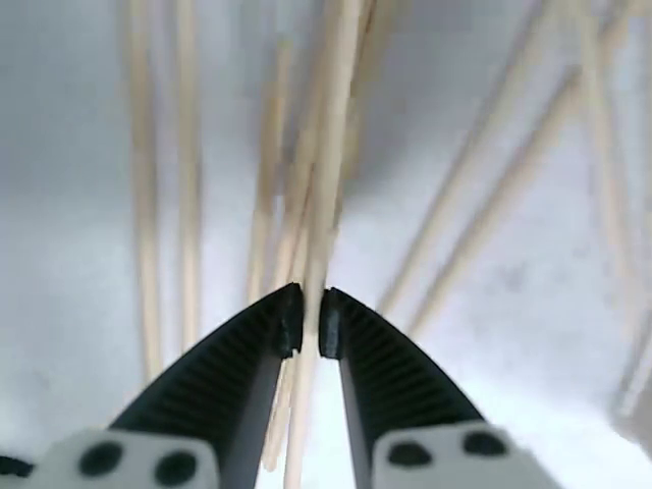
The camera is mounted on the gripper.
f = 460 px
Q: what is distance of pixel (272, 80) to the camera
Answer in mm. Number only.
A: 128
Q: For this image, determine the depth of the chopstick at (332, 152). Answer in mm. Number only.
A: 131
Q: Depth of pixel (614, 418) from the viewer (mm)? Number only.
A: 182
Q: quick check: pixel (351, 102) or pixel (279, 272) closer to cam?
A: pixel (351, 102)
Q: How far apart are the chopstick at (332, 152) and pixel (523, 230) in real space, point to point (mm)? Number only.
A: 68
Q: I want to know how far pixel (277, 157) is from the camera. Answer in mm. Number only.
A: 137
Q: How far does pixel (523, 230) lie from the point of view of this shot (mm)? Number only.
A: 150
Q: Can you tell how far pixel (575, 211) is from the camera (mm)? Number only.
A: 148
